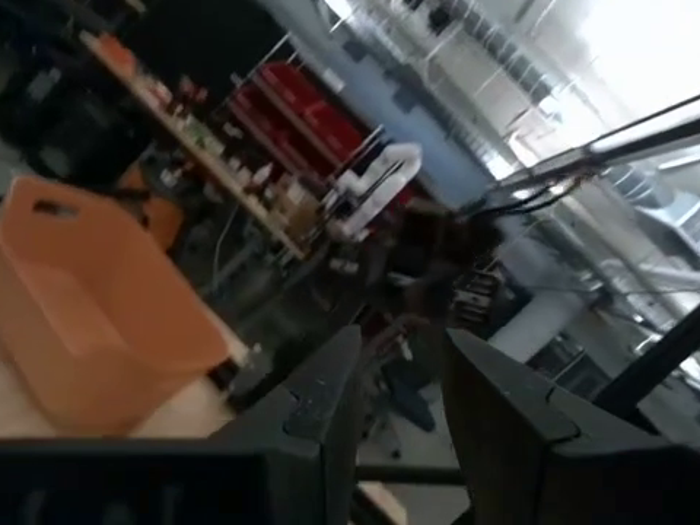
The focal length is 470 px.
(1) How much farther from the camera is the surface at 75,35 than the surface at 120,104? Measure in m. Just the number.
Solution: 0.49
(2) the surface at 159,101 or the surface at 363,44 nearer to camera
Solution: surface at 159,101
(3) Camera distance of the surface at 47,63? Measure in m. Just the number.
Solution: 2.90
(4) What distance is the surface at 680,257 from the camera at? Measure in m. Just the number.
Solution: 4.00
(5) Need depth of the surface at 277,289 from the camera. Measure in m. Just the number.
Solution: 3.52
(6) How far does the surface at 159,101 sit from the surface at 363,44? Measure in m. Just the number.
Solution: 2.24
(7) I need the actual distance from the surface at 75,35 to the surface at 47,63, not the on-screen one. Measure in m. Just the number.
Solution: 0.89
